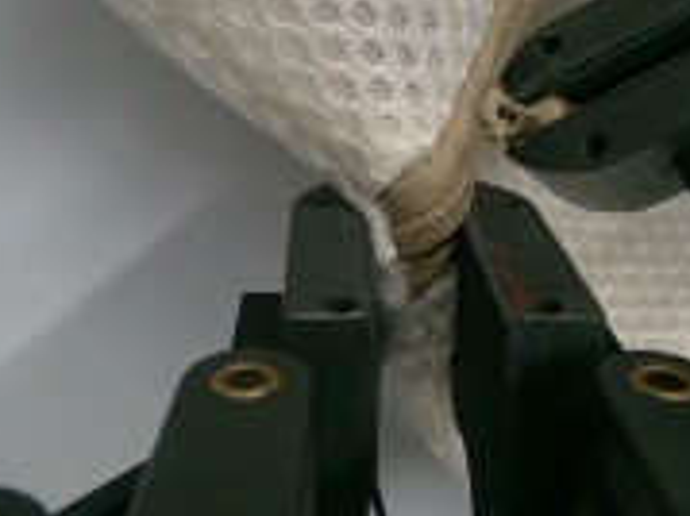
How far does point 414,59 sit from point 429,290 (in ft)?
0.09

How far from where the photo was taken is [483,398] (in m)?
0.08

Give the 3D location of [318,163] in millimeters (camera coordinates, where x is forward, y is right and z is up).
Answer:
(92, -3, 10)

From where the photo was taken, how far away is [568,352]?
0.07m

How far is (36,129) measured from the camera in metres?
0.13

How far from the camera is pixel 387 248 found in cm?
9.3

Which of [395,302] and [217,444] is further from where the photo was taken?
[395,302]

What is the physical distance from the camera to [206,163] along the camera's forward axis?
0.14 m

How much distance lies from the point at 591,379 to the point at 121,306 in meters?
0.08

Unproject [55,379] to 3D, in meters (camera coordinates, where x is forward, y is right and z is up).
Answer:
(0.120, -0.042, -0.017)

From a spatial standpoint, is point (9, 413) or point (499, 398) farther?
point (9, 413)

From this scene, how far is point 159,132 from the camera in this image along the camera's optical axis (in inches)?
5.33

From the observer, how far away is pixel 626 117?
9.4 centimetres

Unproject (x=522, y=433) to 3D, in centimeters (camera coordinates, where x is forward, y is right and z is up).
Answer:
(7.5, 1.6, -1.5)

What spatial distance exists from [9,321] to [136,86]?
0.141 feet

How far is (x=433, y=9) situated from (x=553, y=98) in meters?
0.03

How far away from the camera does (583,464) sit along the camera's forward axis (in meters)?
0.08

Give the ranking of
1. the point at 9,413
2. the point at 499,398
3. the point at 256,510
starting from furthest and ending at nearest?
the point at 9,413 → the point at 499,398 → the point at 256,510

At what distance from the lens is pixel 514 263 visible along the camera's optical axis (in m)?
0.08

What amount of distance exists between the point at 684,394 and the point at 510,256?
0.074 ft

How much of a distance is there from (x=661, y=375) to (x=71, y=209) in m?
0.09

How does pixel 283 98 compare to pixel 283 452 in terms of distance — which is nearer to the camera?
pixel 283 452

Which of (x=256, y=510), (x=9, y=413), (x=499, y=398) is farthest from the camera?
(x=9, y=413)
